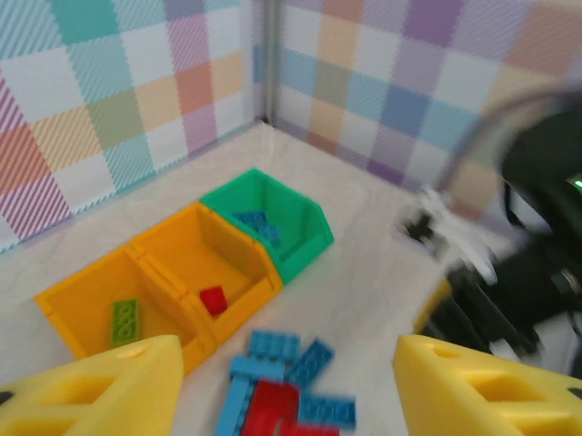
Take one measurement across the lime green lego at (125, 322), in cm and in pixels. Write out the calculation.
True size ≈ 3.3 cm
Opposite edges: (113, 322), (138, 322)
Apparent size = 138 - 113 = 25 px
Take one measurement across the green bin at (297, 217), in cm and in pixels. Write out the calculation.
True size ≈ 18.3 cm
Opposite edges: (235, 179), (315, 257)
Apparent size = sqrt((315 - 235)^2 + (257 - 179)^2) = 112 px
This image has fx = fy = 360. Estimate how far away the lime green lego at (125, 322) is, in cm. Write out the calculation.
Distance from the camera = focal length * true size / apparent size = 360 * 3.3 / 25 = 47.5 cm
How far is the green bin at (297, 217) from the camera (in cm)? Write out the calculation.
Distance from the camera = focal length * true size / apparent size = 360 * 18.3 / 112 = 58.8 cm
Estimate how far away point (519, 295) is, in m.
0.238
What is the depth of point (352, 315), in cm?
50.4
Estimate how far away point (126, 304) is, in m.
0.473
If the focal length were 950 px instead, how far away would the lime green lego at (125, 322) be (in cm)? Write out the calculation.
Distance from the camera = focal length * true size / apparent size = 950 * 3.3 / 25 = 125.4 cm
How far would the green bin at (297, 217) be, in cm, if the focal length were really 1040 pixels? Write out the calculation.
Distance from the camera = focal length * true size / apparent size = 1040 * 18.3 / 112 = 169.9 cm
